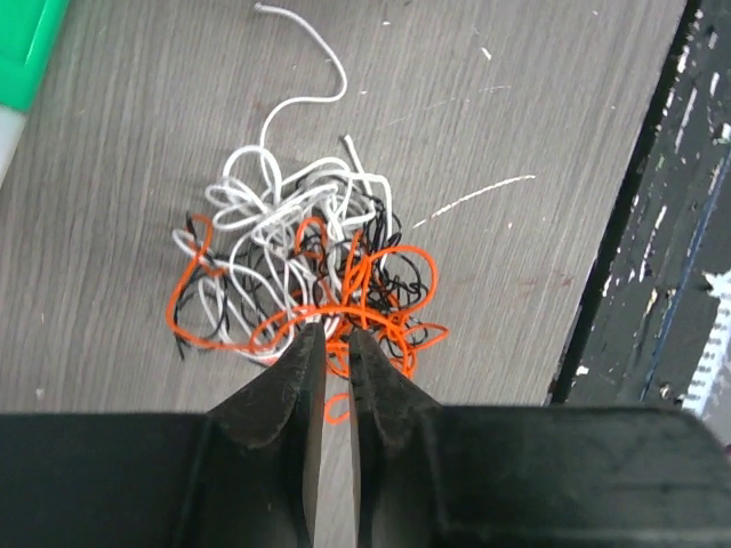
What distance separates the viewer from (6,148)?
0.172 meters

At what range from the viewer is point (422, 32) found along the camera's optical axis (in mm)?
248

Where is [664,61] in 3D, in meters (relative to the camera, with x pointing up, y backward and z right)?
(0.127, -0.302, 0.178)

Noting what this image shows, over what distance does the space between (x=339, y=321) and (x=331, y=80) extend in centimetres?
11.6

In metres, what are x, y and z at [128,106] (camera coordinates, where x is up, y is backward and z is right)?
(0.073, -0.210, -0.104)

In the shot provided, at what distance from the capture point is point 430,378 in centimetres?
29.3

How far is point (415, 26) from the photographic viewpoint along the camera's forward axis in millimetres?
246

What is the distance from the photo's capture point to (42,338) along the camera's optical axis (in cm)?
21.7

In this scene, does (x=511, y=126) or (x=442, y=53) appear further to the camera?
(x=511, y=126)

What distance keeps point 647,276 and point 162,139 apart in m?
0.305

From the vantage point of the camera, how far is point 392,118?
252mm

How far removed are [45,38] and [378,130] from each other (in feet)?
0.479

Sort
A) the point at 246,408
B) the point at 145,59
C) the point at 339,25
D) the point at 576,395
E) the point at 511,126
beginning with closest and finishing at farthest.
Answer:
the point at 246,408
the point at 145,59
the point at 339,25
the point at 511,126
the point at 576,395

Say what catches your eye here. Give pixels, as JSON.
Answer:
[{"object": "cables", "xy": [298, 257]}]

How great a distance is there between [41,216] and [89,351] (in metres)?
0.065

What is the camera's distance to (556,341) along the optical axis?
319 millimetres

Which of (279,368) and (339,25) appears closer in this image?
(279,368)

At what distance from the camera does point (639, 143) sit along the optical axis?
30.8cm
